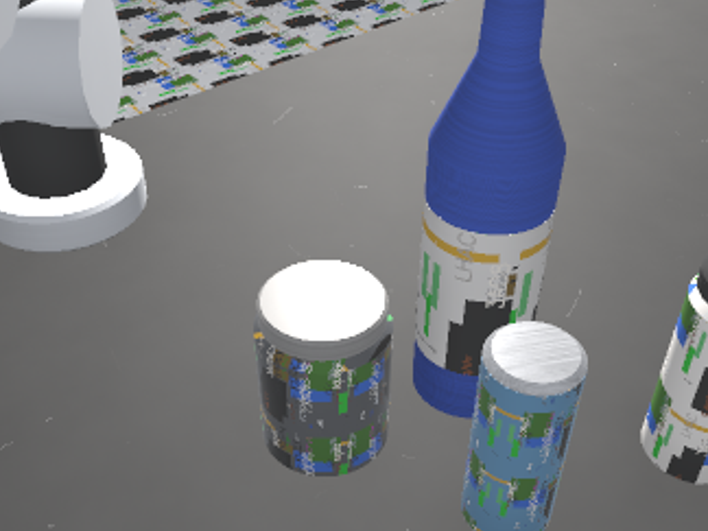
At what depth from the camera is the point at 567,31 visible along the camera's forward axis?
41.93 inches

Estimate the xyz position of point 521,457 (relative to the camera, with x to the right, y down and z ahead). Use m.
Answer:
(0.087, 0.100, 0.468)

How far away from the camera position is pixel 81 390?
618 mm

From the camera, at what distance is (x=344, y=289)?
0.524 m

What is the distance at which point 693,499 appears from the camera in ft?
1.798

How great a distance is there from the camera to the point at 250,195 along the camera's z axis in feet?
2.634

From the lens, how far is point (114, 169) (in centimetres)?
77.0

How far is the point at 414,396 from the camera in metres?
0.615

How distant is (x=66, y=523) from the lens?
0.532m

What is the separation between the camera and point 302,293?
52.0 centimetres

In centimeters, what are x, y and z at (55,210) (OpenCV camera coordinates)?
(-23.4, -4.2, 72.2)
